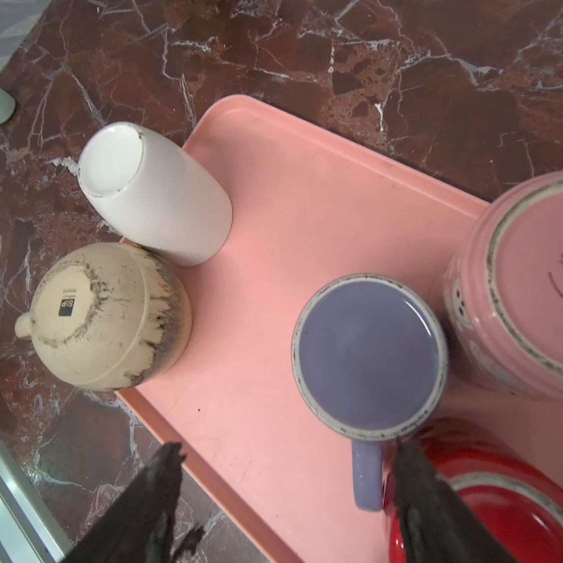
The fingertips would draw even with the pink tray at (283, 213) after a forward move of nine inches.
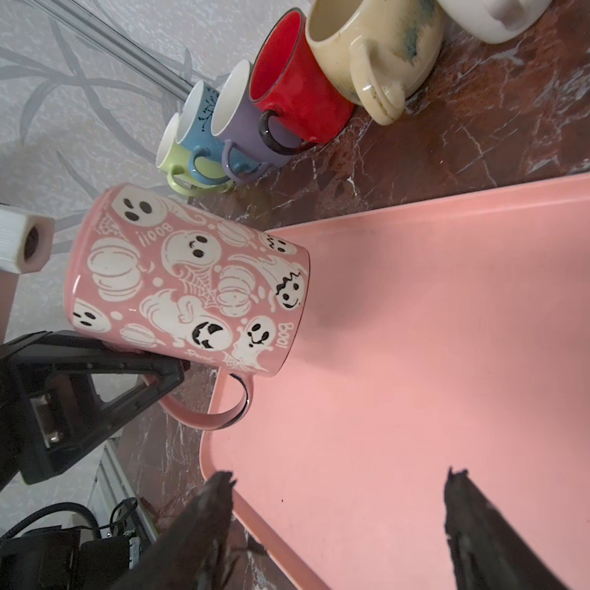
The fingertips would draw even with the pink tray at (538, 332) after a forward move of four inches.
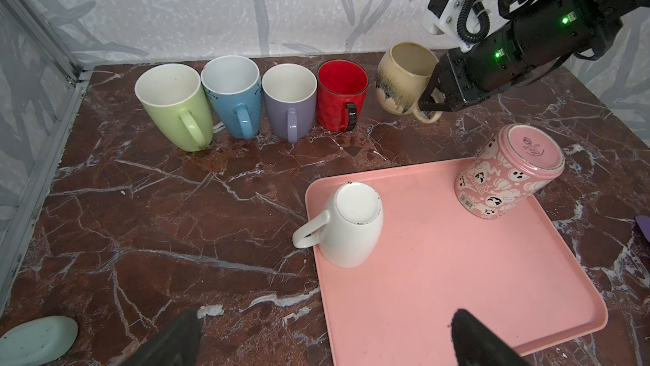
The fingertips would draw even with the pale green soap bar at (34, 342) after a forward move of four inches.
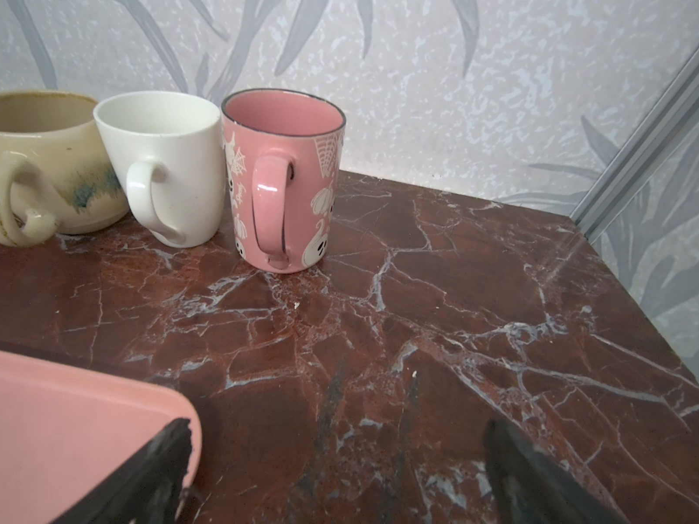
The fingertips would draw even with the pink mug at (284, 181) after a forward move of four inches.
